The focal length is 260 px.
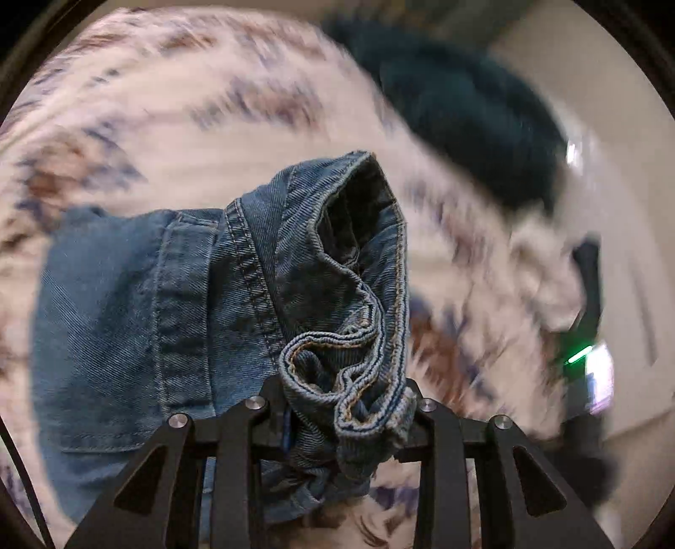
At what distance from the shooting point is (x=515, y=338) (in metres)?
0.368

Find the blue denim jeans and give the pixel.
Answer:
[139, 304]

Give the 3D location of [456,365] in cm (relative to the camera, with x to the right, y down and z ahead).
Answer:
(13.8, 9.4, 27.7)

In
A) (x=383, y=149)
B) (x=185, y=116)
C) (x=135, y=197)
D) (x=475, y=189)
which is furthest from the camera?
(x=475, y=189)

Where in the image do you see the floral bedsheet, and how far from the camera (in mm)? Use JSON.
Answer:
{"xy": [177, 114], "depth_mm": 230}

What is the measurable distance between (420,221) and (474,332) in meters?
0.173

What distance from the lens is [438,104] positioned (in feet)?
1.470

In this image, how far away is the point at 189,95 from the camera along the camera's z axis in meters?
0.250

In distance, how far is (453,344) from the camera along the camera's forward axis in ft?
0.946

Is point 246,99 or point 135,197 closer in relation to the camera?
point 135,197

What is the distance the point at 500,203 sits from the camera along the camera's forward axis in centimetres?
59.2

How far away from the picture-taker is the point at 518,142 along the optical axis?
0.489 meters

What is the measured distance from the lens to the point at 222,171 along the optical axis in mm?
236

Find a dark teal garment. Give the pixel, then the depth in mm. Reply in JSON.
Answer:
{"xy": [463, 123], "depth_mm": 457}

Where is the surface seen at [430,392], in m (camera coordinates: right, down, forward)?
(0.093, 0.110, 0.242)

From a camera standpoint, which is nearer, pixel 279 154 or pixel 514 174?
pixel 279 154

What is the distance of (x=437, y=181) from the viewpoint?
43.8cm

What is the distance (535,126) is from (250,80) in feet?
2.483

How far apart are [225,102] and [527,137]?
737 mm

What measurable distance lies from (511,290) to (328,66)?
67.6 cm
